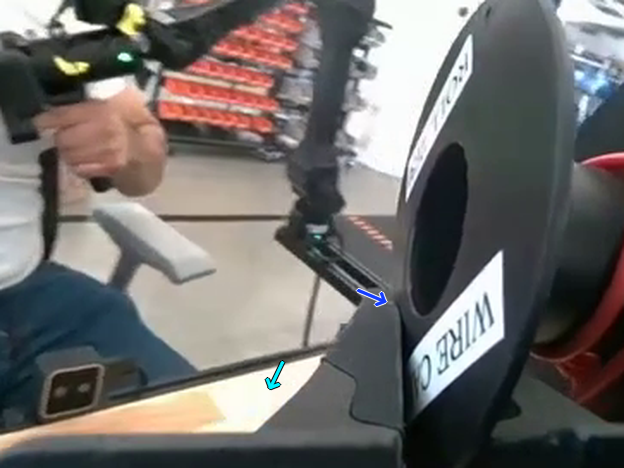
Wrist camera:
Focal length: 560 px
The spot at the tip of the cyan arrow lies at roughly two feet from the camera.
